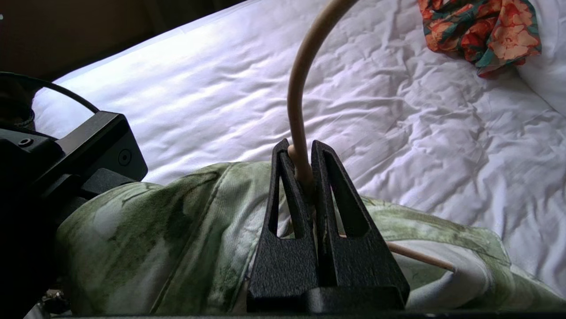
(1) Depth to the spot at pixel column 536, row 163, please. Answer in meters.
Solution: approximately 0.607 meters
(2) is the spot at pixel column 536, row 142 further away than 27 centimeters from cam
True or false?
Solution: true
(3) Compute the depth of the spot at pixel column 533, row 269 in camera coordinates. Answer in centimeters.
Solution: approximately 51.2 centimeters
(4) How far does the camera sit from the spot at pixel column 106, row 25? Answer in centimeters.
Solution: approximately 127.6 centimeters
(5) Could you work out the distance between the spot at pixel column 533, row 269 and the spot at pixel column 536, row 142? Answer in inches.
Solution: approximately 11.4 inches
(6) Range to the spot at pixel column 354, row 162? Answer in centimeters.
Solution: approximately 59.2 centimeters
